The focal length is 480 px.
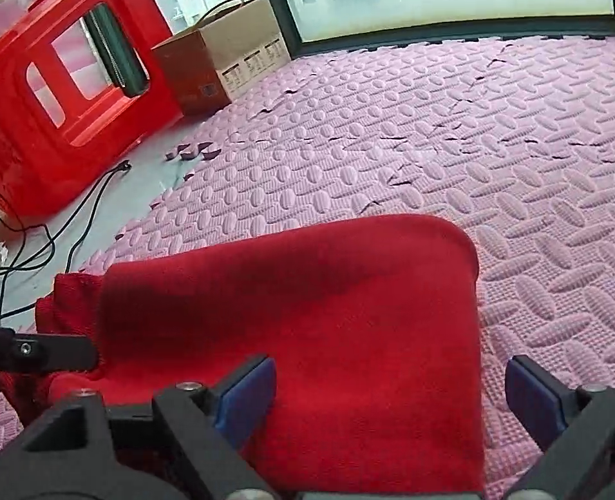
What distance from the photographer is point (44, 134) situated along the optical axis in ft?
2.11

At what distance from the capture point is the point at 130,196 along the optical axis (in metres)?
0.60

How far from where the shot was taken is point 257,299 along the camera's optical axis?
0.578 feet

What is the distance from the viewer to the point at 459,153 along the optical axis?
1.184 feet

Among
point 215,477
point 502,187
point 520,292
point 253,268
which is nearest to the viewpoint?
point 215,477

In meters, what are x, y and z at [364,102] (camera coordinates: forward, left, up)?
(0.514, -0.060, 0.164)

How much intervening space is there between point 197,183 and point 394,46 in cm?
37.9

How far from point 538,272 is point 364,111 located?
1.034 ft

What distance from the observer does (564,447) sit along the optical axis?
6.3 centimetres

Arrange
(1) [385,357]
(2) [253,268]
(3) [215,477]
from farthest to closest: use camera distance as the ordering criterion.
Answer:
(2) [253,268]
(1) [385,357]
(3) [215,477]

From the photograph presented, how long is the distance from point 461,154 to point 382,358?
26.0cm

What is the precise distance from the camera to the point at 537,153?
12.65 inches

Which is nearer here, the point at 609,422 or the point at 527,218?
the point at 609,422

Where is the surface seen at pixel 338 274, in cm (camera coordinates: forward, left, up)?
(16.9, -1.1, -0.9)

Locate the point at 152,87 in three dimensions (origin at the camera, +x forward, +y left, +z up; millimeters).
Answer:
(799, 287, 286)

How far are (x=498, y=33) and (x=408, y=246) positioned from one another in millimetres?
563

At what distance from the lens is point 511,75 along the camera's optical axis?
1.475 ft

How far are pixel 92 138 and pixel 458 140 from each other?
59.9 centimetres

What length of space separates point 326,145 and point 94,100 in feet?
2.75

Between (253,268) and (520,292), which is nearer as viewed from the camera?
(253,268)

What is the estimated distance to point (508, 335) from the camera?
0.698 ft

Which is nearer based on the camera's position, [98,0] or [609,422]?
[609,422]

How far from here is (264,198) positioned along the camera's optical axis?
1.385 ft
